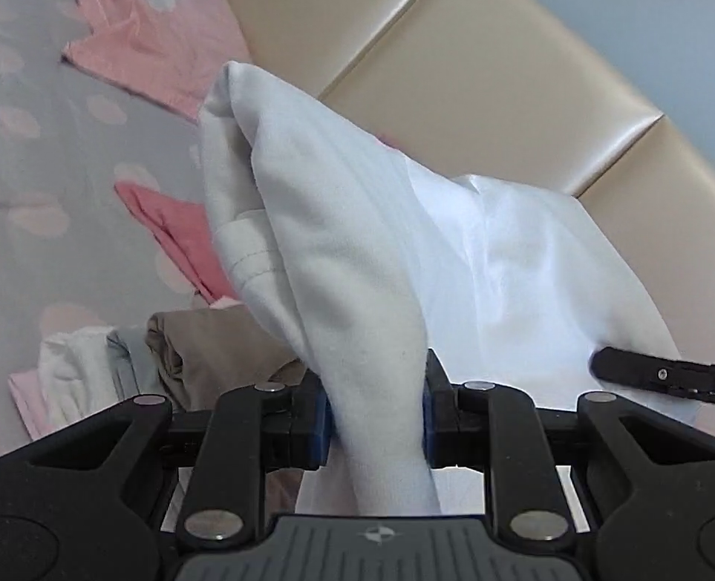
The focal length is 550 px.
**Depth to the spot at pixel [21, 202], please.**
48.6 cm

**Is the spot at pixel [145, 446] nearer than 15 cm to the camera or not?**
yes

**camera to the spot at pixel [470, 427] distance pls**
10.1 cm

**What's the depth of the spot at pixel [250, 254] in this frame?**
14.2 cm

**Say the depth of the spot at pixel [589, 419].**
8.8 cm

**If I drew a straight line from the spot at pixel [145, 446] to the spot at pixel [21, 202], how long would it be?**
52.0 cm

